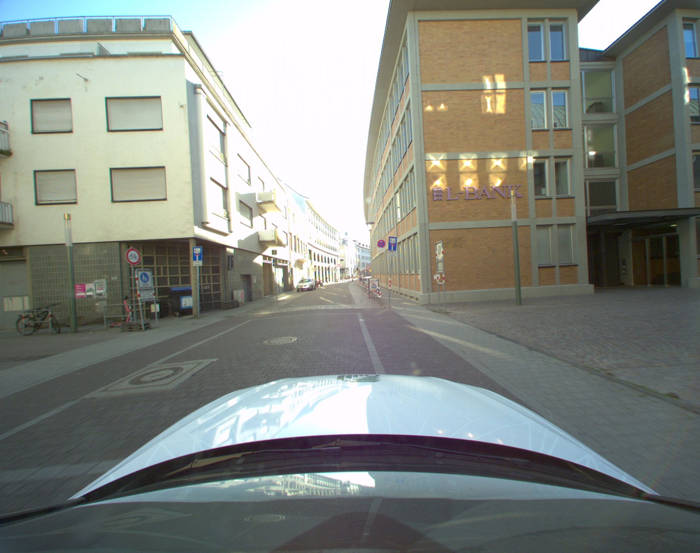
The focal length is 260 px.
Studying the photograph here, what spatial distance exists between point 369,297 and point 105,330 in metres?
12.6

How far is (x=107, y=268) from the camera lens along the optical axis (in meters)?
11.7

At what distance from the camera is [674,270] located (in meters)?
15.3

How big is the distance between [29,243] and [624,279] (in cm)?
3079

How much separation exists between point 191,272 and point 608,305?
1629cm

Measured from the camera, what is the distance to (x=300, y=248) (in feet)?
131

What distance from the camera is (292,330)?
291 inches

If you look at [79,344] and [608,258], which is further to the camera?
[608,258]

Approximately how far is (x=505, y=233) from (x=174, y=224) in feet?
50.0

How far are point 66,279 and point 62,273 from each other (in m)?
0.30

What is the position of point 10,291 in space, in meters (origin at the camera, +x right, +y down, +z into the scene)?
(-15.84, 0.75, 12.06)

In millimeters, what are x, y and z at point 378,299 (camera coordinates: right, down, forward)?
(1440, 1473, 15853)

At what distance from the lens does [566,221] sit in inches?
492

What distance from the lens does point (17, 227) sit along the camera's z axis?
11548 millimetres

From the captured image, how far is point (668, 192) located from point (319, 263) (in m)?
52.1

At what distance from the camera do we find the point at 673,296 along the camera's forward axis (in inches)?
401

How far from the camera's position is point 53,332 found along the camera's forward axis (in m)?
9.98

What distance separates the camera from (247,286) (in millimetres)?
18807

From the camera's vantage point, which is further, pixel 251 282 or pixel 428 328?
pixel 251 282

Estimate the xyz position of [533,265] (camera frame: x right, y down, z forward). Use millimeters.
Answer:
(8455, -468, 12421)

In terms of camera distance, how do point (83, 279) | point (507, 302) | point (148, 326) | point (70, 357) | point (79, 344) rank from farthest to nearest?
point (83, 279) → point (507, 302) → point (148, 326) → point (79, 344) → point (70, 357)

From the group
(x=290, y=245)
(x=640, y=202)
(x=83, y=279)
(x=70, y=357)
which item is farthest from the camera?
(x=290, y=245)

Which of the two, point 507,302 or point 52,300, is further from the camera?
point 52,300
